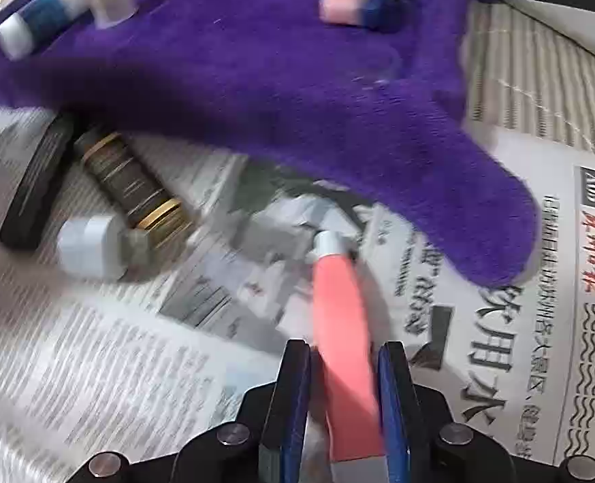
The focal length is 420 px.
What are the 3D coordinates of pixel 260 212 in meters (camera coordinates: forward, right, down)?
(0.157, -0.014, -0.011)

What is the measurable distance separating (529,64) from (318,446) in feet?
0.74

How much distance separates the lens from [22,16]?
0.22 metres

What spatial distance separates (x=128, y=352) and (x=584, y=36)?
0.30m

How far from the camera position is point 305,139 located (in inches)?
5.81

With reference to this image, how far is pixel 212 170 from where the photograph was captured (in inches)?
6.69

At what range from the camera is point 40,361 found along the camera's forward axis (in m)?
0.13

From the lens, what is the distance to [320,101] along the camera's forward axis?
134mm

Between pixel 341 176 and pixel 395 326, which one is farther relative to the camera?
pixel 341 176

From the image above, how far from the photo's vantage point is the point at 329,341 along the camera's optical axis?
114 mm

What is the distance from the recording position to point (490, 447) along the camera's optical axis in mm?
62

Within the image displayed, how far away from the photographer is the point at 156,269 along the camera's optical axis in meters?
0.15

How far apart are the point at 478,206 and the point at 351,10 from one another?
14.1 cm

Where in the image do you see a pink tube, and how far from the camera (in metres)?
[344, 323], 0.118 metres

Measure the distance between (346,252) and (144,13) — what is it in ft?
0.75

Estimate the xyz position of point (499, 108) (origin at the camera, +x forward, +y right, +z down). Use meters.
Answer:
(0.180, 0.097, -0.066)

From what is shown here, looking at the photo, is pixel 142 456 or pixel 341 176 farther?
pixel 341 176

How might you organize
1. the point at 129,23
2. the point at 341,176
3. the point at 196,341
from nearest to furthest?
the point at 196,341 < the point at 341,176 < the point at 129,23
